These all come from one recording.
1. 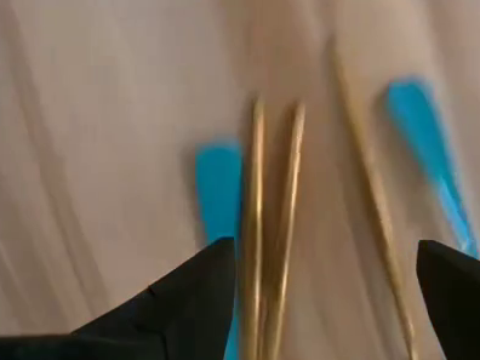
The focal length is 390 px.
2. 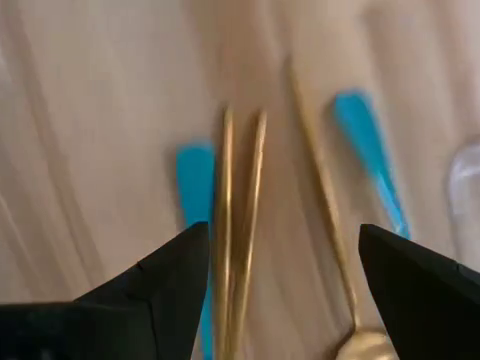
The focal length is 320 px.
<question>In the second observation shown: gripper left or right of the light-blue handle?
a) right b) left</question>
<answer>b</answer>
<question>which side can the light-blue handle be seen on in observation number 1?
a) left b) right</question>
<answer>b</answer>
